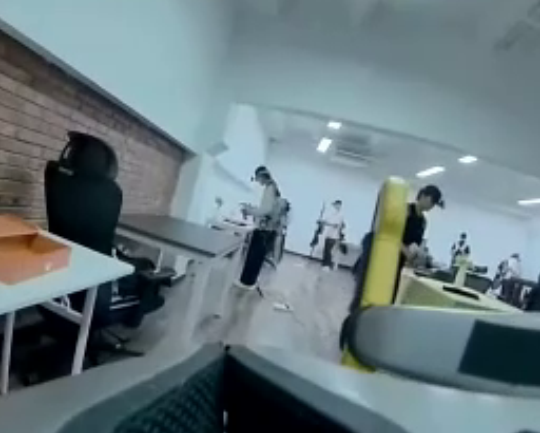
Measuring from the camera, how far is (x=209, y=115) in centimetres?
312.9

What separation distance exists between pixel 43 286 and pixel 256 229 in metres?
3.18

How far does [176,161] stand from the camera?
298.5 centimetres

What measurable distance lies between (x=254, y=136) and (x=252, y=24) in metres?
1.60

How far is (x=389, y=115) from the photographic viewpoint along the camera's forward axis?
3.10 metres

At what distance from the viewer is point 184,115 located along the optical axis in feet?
8.34

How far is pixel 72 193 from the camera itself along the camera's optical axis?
1120 millimetres

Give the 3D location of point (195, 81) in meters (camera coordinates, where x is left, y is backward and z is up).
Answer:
(0.633, -2.548, 1.175)

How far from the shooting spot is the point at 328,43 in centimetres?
308.8

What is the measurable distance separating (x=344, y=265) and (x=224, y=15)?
402.7cm

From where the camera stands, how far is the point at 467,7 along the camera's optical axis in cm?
251.7

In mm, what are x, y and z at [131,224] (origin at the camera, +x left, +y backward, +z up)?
(813, -1767, -59)

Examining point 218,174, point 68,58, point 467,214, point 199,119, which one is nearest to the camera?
point 68,58

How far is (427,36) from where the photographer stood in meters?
3.04

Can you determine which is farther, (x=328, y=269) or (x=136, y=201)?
(x=328, y=269)

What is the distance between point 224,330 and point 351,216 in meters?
3.07

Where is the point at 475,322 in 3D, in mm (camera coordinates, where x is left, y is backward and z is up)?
(-72, -103, -37)

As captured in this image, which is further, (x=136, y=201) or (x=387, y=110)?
(x=387, y=110)

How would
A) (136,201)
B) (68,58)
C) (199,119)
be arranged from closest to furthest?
(68,58) < (136,201) < (199,119)

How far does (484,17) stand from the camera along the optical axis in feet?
8.48

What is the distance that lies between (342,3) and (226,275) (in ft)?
9.95

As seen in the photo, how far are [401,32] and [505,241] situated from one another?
12.050ft

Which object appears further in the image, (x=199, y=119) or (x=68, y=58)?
(x=199, y=119)
